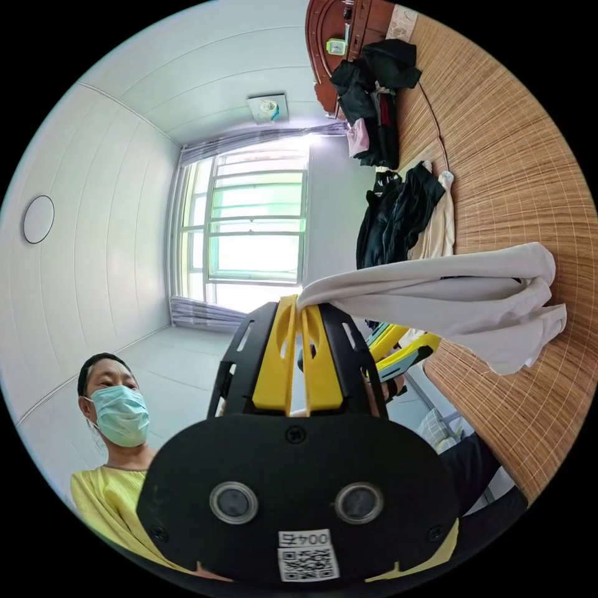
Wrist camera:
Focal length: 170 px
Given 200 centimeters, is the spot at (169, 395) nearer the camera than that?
yep

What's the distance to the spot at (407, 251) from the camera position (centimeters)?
around 68.8 centimeters

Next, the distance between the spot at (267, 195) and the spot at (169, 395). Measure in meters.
around 2.265 meters

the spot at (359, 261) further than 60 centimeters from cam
yep

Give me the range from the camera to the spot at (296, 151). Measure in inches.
around 67.4 inches

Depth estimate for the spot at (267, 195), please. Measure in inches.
around 73.9 inches

